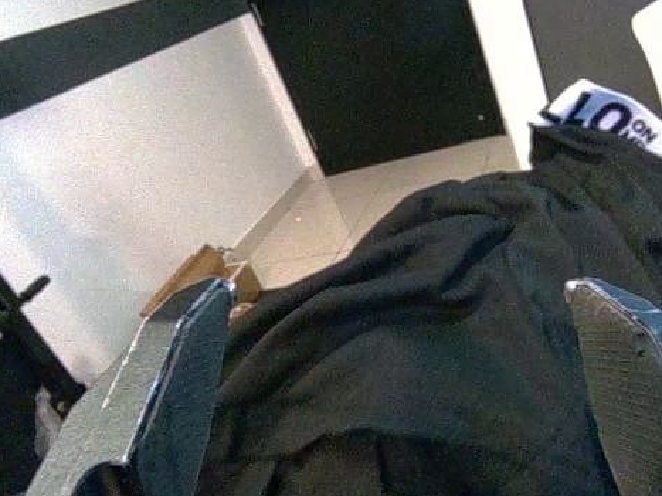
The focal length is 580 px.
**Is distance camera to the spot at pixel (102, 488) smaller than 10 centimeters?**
Yes.

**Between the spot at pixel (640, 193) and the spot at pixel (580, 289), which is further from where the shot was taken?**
The spot at pixel (640, 193).

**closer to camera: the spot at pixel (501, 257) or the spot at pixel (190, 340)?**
The spot at pixel (190, 340).

